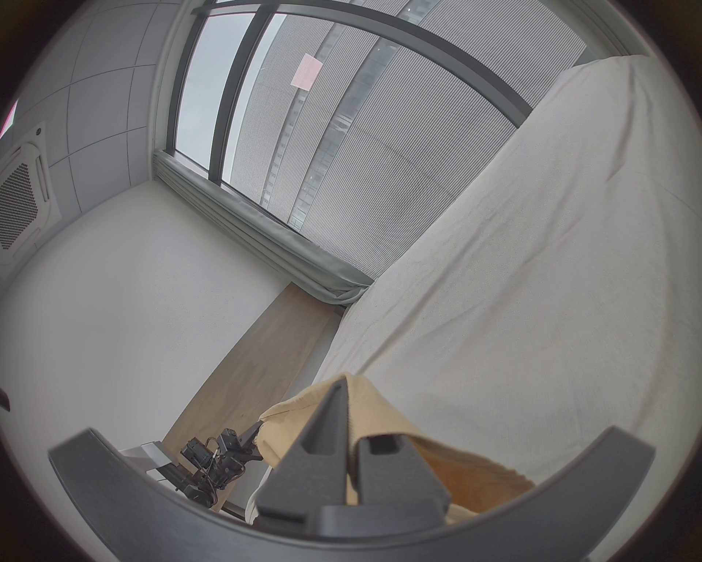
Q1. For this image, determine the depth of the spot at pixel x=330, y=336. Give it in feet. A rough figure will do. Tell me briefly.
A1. Roughly 4 feet from the viewpoint.

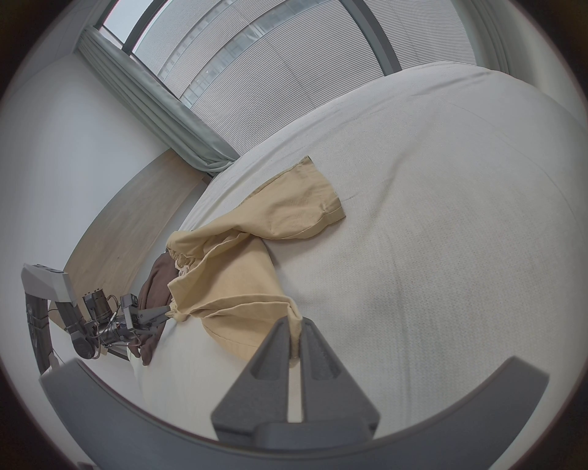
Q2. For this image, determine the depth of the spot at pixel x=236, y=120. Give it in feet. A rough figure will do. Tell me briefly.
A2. Roughly 3 feet from the viewpoint.

